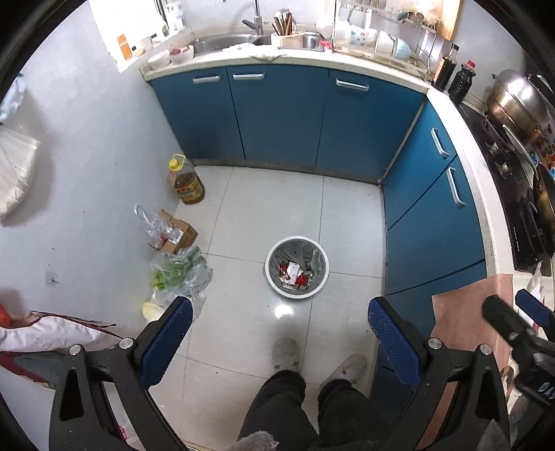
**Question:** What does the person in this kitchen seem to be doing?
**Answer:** Tidying up or collecting trash.

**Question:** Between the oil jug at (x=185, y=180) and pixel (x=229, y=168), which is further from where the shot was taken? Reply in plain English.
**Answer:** The more distant is pixel (x=229, y=168).

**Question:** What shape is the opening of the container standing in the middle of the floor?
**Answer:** Its opening is round.

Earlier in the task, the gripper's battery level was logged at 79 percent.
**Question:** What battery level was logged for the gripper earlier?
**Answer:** The gripper's battery level was logged at 79 percent.

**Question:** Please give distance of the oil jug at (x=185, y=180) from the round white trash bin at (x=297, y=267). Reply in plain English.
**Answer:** Around 29.6 inches, point to point.

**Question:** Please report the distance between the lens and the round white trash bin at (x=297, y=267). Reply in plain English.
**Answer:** Its depth is about 38.3 inches.

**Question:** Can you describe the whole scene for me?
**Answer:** This is a kitchen seen from above, with blue cabinets, pale countertops and light floor tiles. A round bin with some rubbish in it stands on the floor, and a bottle of yellowish liquid and some plastic bags sit along the left wall. Someone in dark trousers and grey shoes stands at the bottom, with black gripper parts showing on both sides.

